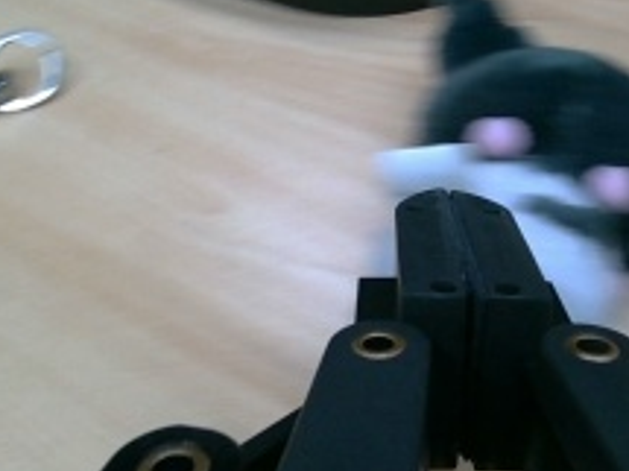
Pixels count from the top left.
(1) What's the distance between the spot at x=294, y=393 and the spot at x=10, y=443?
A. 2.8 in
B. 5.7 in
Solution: A
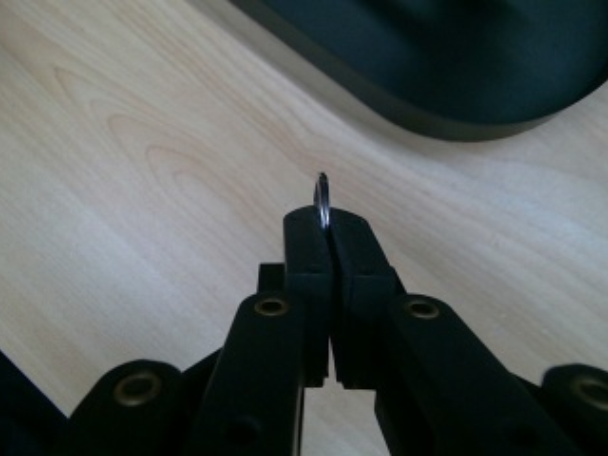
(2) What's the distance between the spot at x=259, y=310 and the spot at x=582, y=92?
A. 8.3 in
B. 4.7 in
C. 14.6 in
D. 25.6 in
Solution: A
